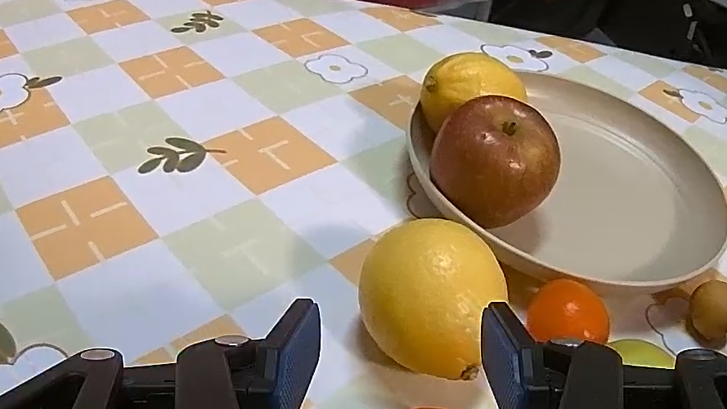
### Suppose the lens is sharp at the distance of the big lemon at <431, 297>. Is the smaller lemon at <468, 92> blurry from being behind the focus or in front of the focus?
behind the focus

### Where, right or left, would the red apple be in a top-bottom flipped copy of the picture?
right

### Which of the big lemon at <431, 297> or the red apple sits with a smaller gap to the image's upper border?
the red apple

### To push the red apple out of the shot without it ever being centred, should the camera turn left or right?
left

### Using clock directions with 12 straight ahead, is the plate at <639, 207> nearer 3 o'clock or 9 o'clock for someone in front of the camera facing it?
9 o'clock

